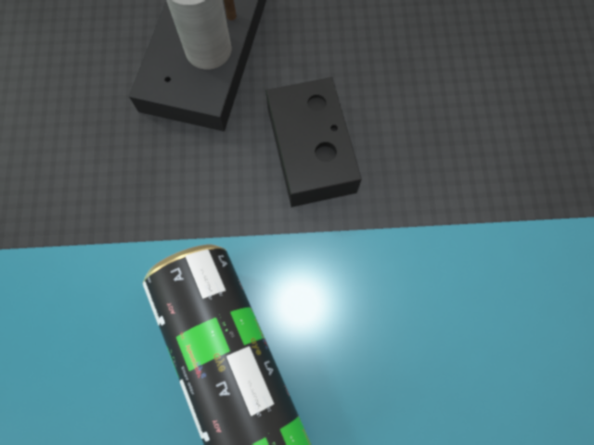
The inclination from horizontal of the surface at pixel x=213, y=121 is 90 deg.
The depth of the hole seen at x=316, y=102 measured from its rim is 0.4 cm.
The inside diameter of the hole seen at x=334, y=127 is 0.5 cm.
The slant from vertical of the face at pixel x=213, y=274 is 55 deg.
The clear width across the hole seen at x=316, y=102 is 1.3 cm.
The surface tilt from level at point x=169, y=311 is 34 deg.
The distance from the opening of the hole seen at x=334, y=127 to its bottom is 0.5 cm.
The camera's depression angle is 73 deg.
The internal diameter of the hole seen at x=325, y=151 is 1.5 cm.
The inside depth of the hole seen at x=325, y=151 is 0.7 cm.
